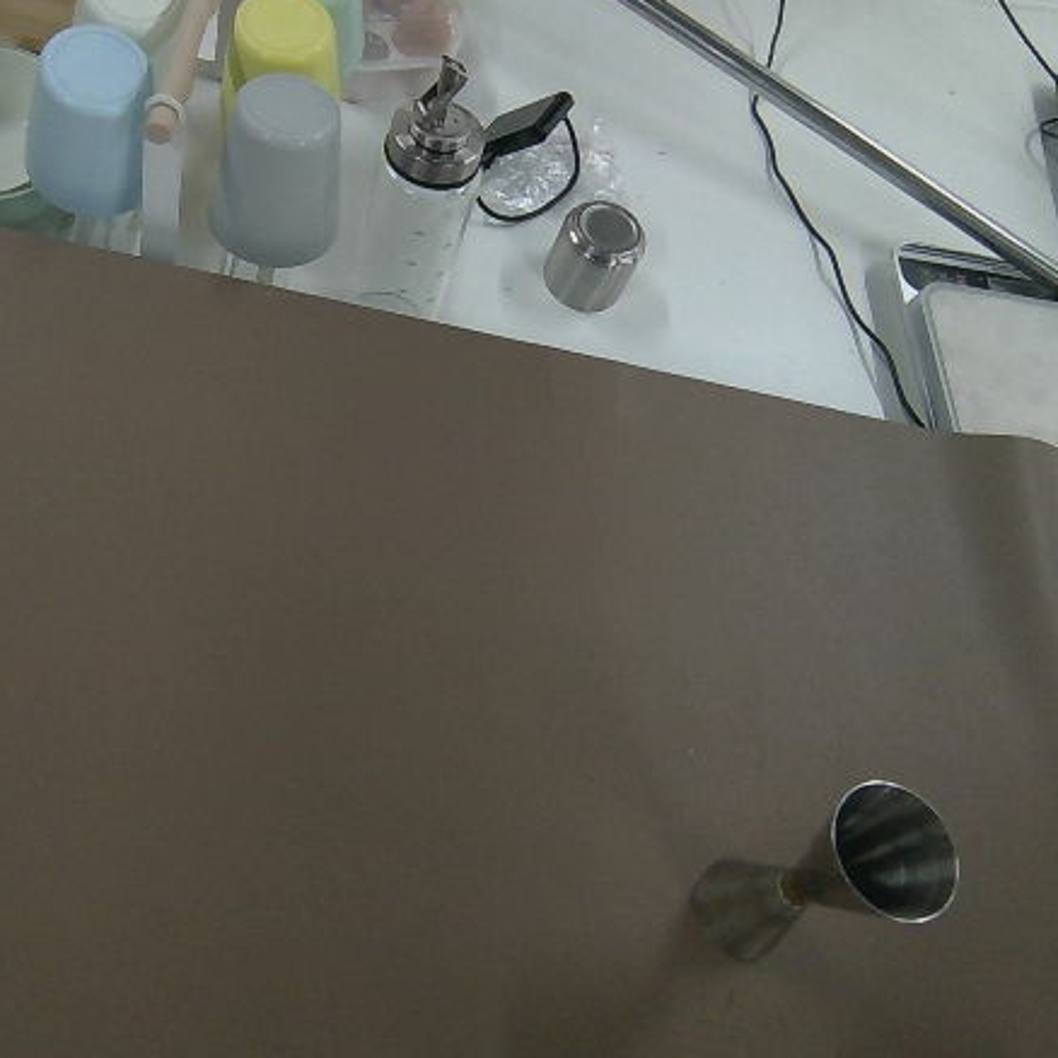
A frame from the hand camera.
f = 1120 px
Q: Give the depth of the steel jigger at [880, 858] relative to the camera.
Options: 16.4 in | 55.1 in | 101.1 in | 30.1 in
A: 16.4 in
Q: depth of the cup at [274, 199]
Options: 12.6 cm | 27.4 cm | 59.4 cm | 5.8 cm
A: 59.4 cm
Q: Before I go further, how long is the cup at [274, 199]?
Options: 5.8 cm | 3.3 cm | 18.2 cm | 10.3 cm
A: 10.3 cm
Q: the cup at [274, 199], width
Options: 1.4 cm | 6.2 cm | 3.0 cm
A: 6.2 cm
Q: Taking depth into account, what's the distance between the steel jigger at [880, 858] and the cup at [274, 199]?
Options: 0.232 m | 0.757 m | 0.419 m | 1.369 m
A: 0.419 m
